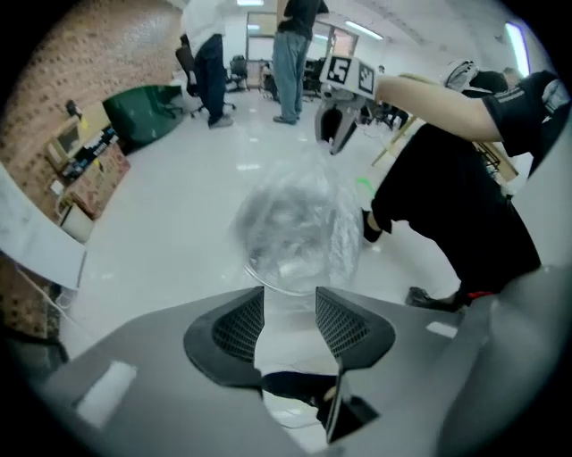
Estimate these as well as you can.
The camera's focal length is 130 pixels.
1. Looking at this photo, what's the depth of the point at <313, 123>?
149.0 centimetres
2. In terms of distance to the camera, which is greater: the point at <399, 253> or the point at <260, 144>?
the point at <260, 144>
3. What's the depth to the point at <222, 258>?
50.2 centimetres
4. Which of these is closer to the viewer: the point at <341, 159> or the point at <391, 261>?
the point at <391, 261>
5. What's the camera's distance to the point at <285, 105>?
114.9 centimetres
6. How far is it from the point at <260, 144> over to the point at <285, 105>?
62.9 centimetres
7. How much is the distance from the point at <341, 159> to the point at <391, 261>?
87.4 centimetres
